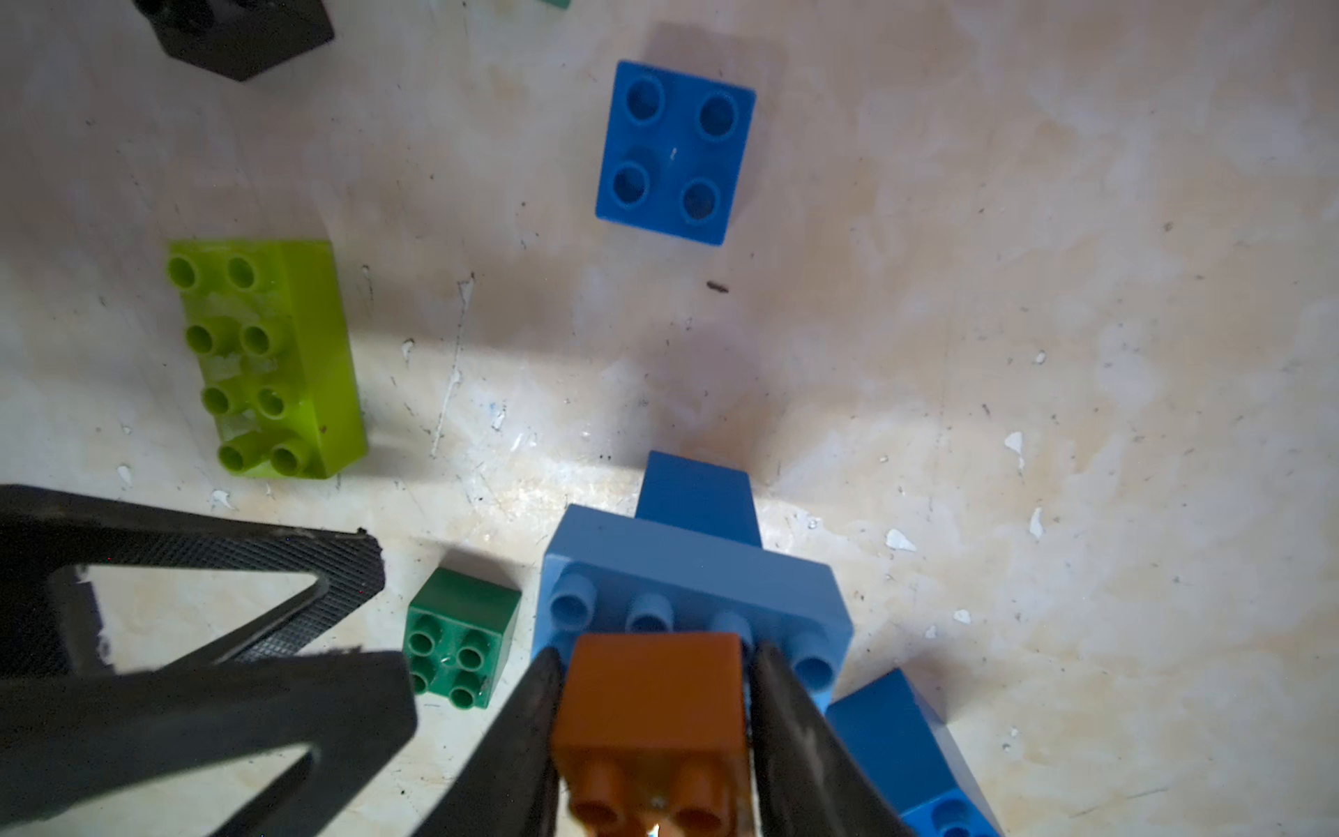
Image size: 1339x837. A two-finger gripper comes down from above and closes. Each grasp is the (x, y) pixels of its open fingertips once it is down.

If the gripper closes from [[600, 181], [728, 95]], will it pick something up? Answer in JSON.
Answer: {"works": false, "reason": "too_narrow"}

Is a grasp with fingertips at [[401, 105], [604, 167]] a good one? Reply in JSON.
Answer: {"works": false, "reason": "finger_hits_object"}

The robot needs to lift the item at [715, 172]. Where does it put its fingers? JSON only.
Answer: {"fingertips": [[570, 139], [778, 191]]}

